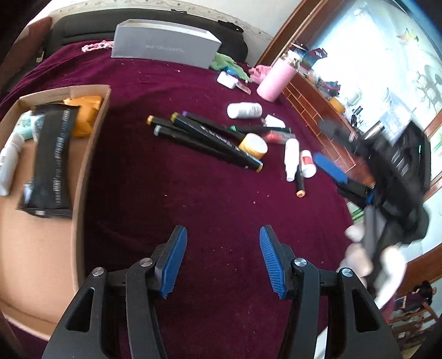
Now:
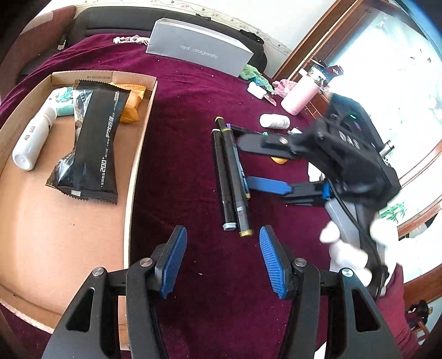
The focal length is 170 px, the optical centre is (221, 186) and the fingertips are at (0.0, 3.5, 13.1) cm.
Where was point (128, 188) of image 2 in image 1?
[74, 203]
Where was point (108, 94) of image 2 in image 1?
[59, 114]
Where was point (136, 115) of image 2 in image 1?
[89, 128]
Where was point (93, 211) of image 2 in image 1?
[55, 227]
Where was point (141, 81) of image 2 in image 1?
[96, 92]
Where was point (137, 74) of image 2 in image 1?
[92, 85]
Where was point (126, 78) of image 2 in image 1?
[83, 91]
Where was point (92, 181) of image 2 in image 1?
[51, 200]
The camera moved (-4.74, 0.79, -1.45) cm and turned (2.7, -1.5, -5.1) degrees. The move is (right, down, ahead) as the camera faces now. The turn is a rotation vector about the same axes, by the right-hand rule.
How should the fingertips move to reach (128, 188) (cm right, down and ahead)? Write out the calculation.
Same point in image 1: (74, 203)
Lens distortion: too large to triangulate
Depth by eye: about 14.4 cm
Right of the camera: about -8.9 cm
Down from the camera: about 0.1 cm
From the fingertips = (right, down, depth) - fingertips = (-8.9, 0.1, 14.4) - (0.0, 3.5, 13.1) = (-8.9, -3.4, 1.3) cm
If I closed now, would that point be between the fingertips? no
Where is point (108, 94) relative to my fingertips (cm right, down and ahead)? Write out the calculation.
Same point in image 1: (59, 114)
Lens distortion: too large to triangulate
Depth by eye: about 12.7 cm
Right of the camera: about -11.7 cm
Down from the camera: about -9.6 cm
From the fingertips = (right, down, depth) - fingertips = (-11.7, -9.6, 12.7) - (0.0, 3.5, 13.1) = (-11.7, -13.1, -0.4) cm
If I closed now, would that point be between the fingertips? no
